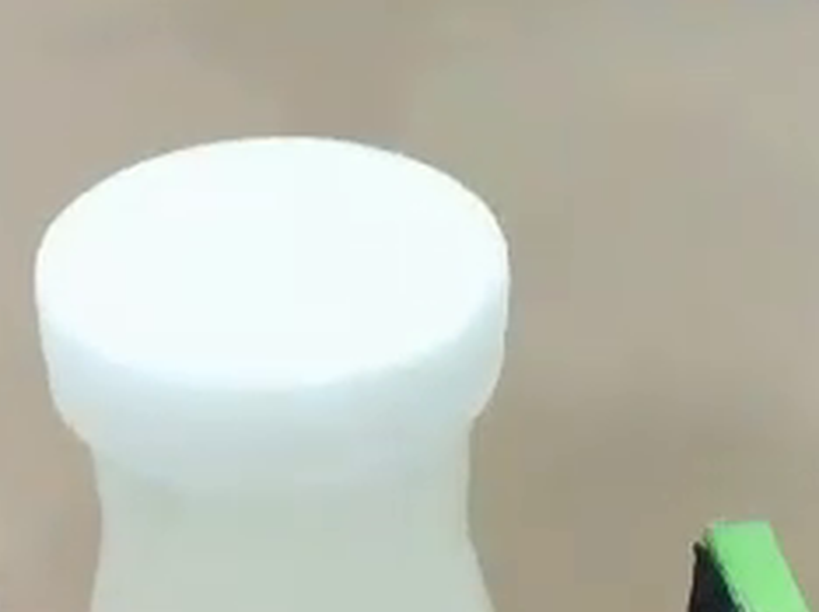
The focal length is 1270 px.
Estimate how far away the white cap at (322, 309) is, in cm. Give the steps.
True size ≈ 4.9 cm
Endpoints: (40, 309), (505, 309)
Apparent size = 505 − 40 = 465 px
Depth = focal length × true size ÷ apparent size = 1270 × 4.9 ÷ 465 = 13.4 cm
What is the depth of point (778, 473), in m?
0.349
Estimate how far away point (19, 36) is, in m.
0.651
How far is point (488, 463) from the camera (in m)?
0.358
